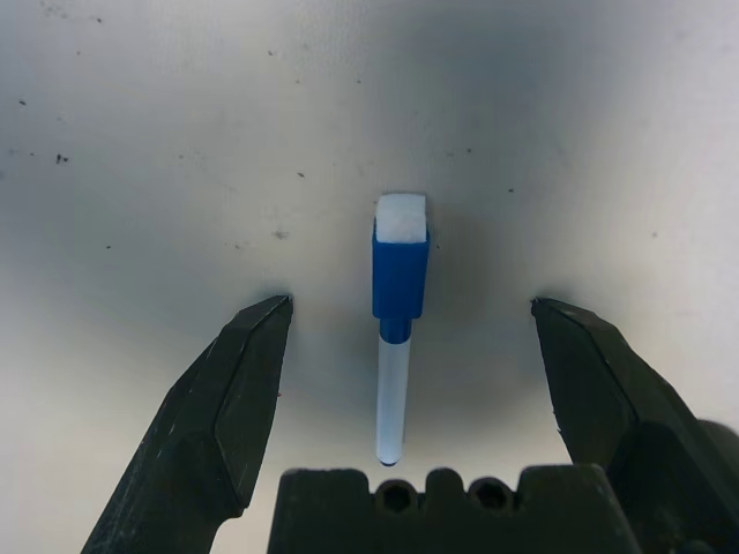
camera range to the white-blue pen at 401,271 - 4.6 inches
pixel 219,423 depth - 3.0 inches
pixel 550,85 or pixel 82,194 in front - pixel 550,85
